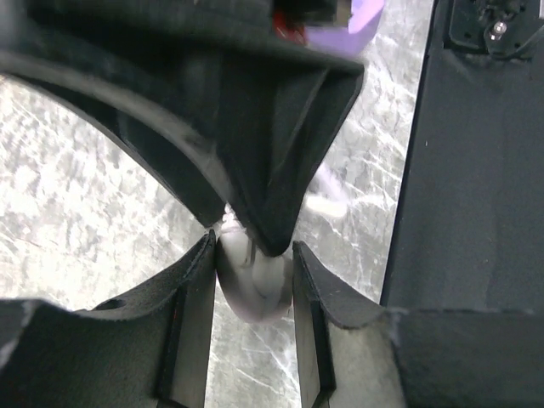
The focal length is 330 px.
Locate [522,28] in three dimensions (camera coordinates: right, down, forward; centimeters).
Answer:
(20.7, -14.6, 27.1)

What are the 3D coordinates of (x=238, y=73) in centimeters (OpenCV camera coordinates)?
(-0.8, -3.4, 8.6)

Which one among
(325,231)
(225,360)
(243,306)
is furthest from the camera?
(325,231)

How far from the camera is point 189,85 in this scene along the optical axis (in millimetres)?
70

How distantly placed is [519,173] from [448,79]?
0.302ft

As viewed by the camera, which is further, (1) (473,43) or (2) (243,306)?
(1) (473,43)

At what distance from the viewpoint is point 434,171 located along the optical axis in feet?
0.806

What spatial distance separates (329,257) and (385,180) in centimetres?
7.2

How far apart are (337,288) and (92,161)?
0.234m

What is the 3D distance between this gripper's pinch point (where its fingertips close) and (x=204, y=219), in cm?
2.7

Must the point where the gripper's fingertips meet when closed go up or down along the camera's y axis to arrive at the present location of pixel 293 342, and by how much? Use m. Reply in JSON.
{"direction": "down", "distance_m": 0.070}

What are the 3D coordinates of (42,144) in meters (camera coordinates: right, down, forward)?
(-0.180, -0.049, 0.260)

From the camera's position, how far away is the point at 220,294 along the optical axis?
225mm

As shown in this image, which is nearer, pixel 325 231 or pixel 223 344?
pixel 223 344

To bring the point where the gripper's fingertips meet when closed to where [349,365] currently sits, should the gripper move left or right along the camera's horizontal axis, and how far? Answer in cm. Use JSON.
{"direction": "right", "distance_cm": 1.8}

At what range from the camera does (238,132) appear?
0.307 ft

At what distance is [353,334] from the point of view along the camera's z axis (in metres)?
0.045

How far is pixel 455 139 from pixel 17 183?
0.336 meters

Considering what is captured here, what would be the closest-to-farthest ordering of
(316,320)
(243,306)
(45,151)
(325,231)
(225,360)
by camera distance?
(316,320) → (243,306) → (225,360) → (325,231) → (45,151)

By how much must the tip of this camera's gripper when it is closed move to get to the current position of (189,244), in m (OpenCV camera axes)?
(-0.051, 0.009, 0.086)

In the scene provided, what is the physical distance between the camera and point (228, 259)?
0.133 metres

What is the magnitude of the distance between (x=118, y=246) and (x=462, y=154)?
26.2 centimetres

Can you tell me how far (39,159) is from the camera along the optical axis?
0.256 m

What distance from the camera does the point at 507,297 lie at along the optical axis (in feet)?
0.711

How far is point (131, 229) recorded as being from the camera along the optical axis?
238mm

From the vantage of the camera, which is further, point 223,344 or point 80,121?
point 80,121

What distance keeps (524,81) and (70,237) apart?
1.218 ft
